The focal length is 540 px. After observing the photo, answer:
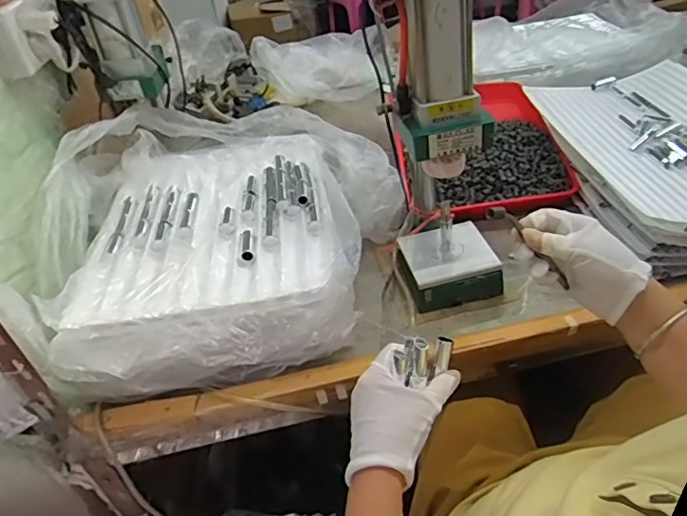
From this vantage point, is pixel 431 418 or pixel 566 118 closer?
pixel 431 418

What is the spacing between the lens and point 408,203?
85.4 centimetres

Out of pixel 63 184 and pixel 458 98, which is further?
pixel 63 184

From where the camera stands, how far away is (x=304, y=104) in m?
1.330

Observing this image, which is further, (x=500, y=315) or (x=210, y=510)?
(x=210, y=510)

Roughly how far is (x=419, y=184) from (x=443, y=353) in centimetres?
38.6

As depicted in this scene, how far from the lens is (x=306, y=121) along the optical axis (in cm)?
99.6

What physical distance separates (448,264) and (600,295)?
291mm

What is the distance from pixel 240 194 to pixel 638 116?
0.705m

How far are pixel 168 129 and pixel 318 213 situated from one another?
36.9cm

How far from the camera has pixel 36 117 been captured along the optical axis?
86.2 cm

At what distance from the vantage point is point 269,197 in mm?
832

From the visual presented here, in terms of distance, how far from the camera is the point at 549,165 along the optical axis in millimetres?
932

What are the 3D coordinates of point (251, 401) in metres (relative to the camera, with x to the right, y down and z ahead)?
(-0.102, 0.163, 0.632)

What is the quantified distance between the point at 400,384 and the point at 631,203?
0.465 metres

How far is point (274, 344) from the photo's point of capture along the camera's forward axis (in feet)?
2.028

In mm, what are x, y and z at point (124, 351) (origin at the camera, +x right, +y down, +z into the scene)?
(-234, 100, 614)

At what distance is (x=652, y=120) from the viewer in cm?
88.3

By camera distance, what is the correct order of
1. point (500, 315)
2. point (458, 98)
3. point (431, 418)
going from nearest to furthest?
point (431, 418)
point (458, 98)
point (500, 315)

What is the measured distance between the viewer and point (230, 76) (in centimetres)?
142.6

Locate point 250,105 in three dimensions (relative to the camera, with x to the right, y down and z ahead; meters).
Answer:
(-0.219, -0.363, 1.312)

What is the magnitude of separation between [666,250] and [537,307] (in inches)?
7.73

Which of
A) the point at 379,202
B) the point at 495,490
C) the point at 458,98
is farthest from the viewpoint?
the point at 379,202
